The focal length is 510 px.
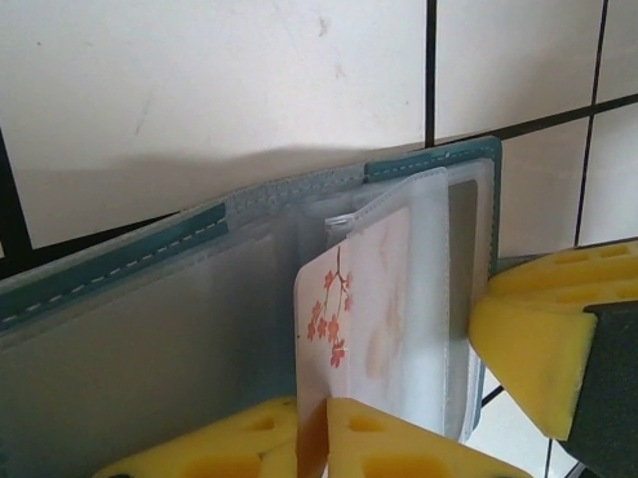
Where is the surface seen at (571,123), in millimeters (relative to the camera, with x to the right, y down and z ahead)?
(92, -42, 188)

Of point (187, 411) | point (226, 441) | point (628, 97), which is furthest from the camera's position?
point (628, 97)

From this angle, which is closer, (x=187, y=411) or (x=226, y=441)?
(x=226, y=441)

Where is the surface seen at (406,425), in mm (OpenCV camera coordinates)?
(13, 29, 78)

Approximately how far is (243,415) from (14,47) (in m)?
0.064

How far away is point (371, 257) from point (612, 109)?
0.156 meters

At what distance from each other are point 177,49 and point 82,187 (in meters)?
0.028

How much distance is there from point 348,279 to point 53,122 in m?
0.059

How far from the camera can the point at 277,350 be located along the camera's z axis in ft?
0.356

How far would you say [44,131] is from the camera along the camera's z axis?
75 mm

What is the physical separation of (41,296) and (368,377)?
0.236 ft

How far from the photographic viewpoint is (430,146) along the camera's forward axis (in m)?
0.136

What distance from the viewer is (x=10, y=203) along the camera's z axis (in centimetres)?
7.4

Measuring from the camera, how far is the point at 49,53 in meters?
0.073

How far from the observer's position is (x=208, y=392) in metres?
0.098

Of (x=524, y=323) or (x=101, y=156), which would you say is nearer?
(x=101, y=156)

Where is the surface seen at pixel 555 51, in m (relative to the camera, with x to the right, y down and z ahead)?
(0.078, -0.062, 0.168)

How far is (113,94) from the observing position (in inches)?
3.16

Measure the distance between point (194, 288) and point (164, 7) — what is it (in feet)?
0.158

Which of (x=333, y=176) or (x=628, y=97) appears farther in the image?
(x=628, y=97)

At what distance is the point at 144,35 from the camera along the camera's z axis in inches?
3.19

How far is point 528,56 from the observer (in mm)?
158

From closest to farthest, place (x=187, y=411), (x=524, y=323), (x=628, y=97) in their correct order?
(x=187, y=411) < (x=524, y=323) < (x=628, y=97)
